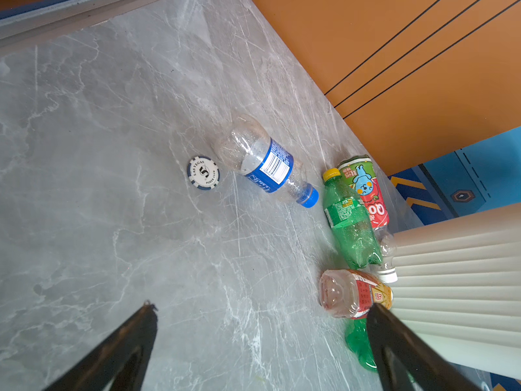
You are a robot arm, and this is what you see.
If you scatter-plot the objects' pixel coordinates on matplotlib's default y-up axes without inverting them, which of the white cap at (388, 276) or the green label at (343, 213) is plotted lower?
the green label
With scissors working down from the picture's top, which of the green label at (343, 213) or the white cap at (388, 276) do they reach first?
the green label
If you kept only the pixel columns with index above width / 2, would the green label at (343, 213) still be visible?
yes
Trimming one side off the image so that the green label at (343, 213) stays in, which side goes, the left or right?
left
